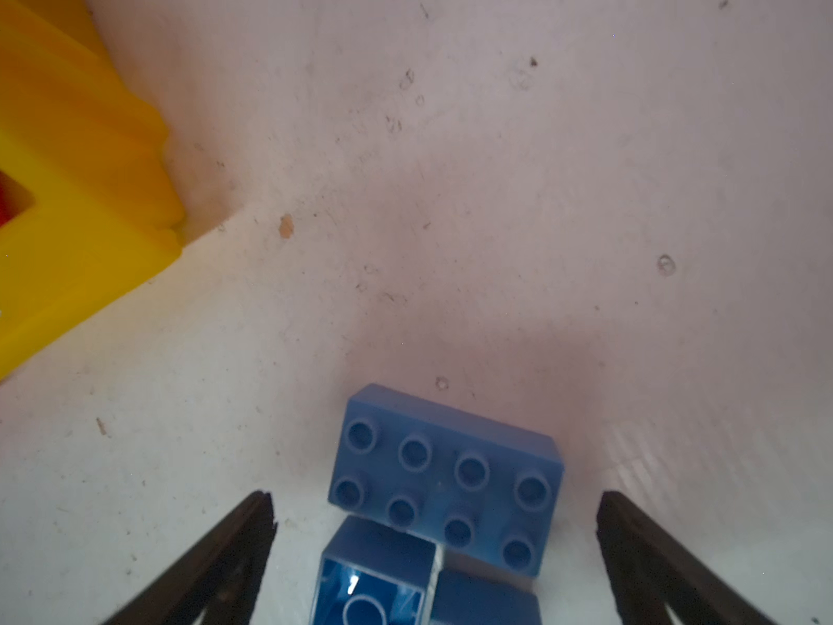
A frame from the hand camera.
Compared with the yellow bin at x=47, y=113, the jaws are further to the right in the image.
In this photo, the way the yellow bin at x=47, y=113 must go, left or right, to reach the blue brick at x=453, y=476 is right.
Vertical direction of the blue brick at x=453, y=476 from the yellow bin at x=47, y=113 in the frame: down
